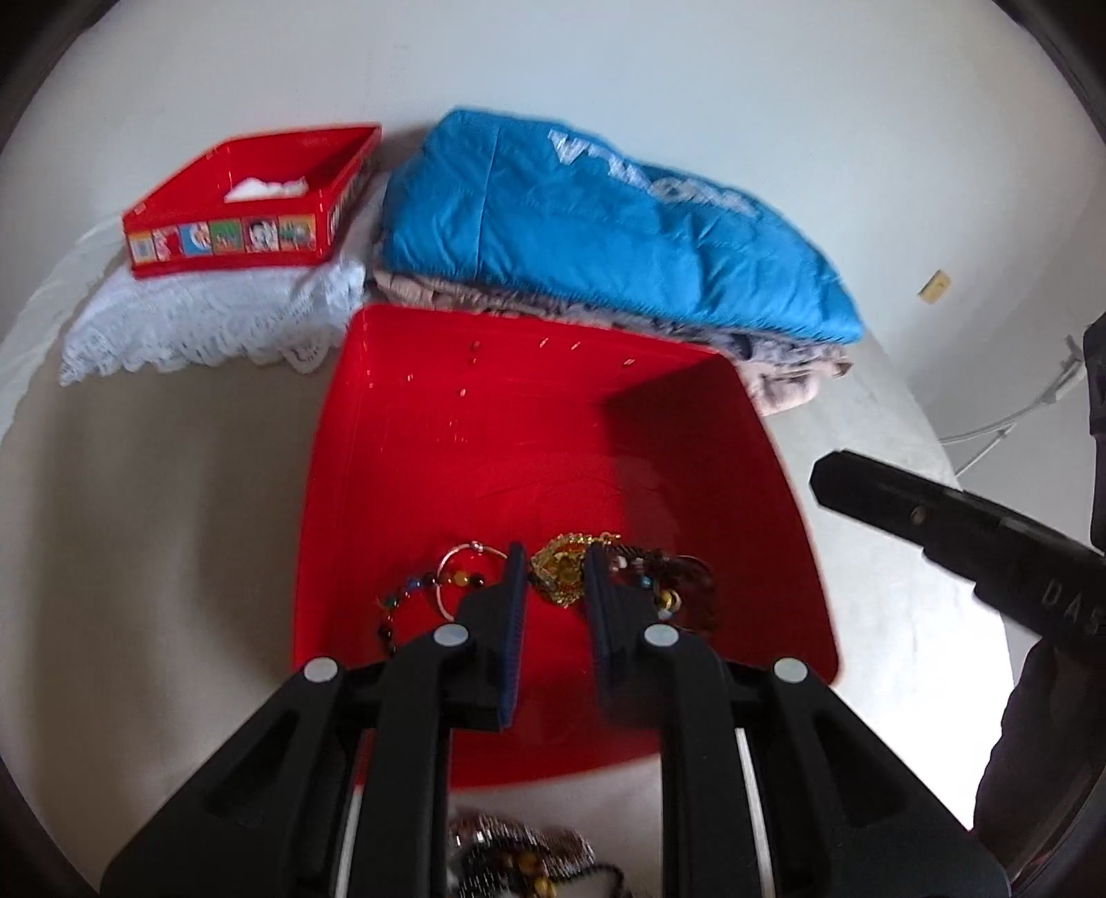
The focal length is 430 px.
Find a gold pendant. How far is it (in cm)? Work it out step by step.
Location: (558, 562)
Edge pixels: (544, 597), (585, 534)
Size in pixels = √((585 - 544)² + (597 - 534)²) = 75 px
Actual size ≈ 2.3 cm
Distance = focal length · actual size / size in pixels = 430 · 2.3 / 75 = 13.2 cm
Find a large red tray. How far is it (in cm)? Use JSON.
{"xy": [458, 428], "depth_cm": 26.5}
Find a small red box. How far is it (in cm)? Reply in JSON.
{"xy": [274, 226], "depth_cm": 24.4}
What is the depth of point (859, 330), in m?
0.36
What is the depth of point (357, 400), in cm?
22.9
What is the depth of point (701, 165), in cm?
46.2
